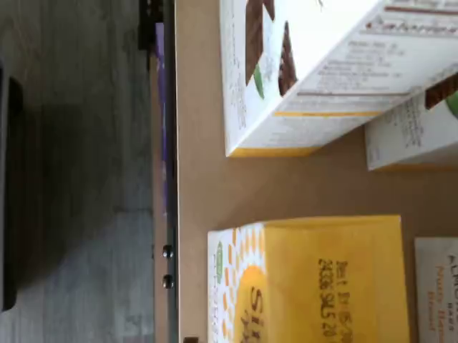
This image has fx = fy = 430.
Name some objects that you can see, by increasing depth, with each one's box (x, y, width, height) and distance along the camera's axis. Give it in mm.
1. yellow box: [208, 216, 201, 127]; 124 mm
2. white box: [220, 0, 238, 156]; 138 mm
3. white box: [366, 74, 92, 96]; 225 mm
4. white box: [415, 238, 43, 105]; 256 mm

